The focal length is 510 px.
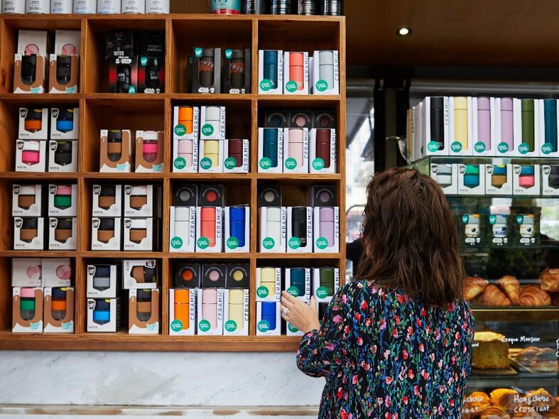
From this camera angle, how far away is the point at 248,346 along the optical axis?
88.1 inches

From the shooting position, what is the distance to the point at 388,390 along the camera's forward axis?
1.23 meters

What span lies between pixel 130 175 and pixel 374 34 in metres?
2.29

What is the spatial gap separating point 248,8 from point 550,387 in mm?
2236

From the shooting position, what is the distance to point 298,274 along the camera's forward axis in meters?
2.25

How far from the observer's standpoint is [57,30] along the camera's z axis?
2.38 metres

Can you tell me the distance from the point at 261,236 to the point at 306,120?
61cm

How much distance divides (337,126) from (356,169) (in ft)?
6.08

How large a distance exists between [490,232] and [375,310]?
129cm

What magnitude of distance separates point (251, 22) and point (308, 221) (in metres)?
0.96

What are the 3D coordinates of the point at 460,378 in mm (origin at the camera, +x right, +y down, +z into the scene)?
(467, 435, 1315)

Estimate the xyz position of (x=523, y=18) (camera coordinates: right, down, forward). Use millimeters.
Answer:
(1668, -1311, 3503)

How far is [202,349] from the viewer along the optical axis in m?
2.23

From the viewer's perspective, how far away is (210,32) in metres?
2.45

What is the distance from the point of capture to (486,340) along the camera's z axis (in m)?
2.34

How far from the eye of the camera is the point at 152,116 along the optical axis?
2.59m

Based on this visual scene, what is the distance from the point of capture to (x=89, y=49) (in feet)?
7.64

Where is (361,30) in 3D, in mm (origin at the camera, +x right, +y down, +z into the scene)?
(593, -1287, 3657)
